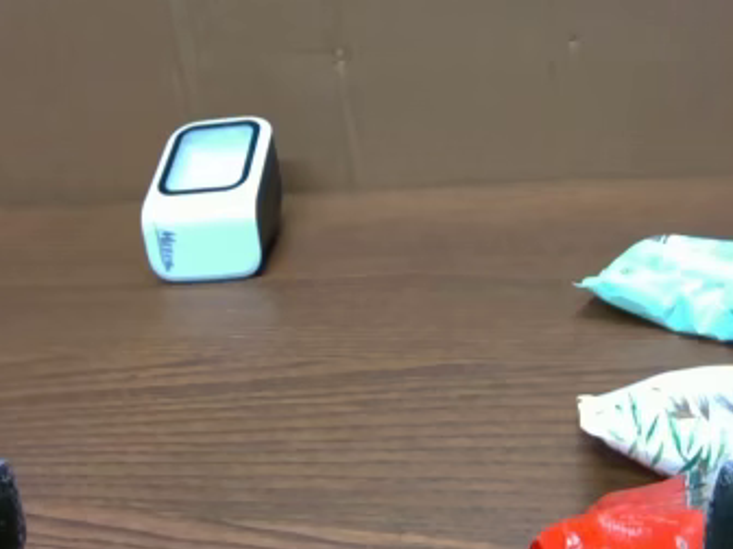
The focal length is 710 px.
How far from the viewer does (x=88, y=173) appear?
2.347 ft

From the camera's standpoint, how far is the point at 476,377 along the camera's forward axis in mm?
395

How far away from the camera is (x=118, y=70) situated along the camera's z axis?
650 mm

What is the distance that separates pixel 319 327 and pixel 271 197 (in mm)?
151

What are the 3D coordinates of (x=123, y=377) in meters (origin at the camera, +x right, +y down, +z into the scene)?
(-0.151, 0.064, 0.440)

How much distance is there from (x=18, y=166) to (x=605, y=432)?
2.155 feet

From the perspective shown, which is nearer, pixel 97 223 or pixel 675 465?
pixel 675 465

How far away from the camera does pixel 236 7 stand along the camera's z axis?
59.4 centimetres

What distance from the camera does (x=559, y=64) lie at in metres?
0.56

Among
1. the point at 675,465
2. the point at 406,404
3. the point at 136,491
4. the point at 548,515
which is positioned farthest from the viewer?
the point at 406,404

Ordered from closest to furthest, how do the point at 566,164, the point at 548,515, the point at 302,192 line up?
the point at 548,515
the point at 566,164
the point at 302,192

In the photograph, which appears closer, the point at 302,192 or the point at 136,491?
the point at 136,491

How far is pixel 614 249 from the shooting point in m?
0.49

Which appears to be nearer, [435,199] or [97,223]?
[435,199]

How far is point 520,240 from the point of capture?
20.67 inches

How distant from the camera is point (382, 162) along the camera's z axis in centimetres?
63.4

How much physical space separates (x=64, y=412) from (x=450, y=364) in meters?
0.23

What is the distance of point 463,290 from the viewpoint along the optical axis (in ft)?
1.56

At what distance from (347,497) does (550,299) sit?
0.635 feet

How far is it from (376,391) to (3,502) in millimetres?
311

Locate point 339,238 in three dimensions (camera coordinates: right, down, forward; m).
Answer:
(-0.022, -0.029, 0.570)

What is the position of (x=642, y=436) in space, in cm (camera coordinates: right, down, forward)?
(11.3, 6.7, 29.5)

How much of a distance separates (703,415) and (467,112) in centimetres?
36.6
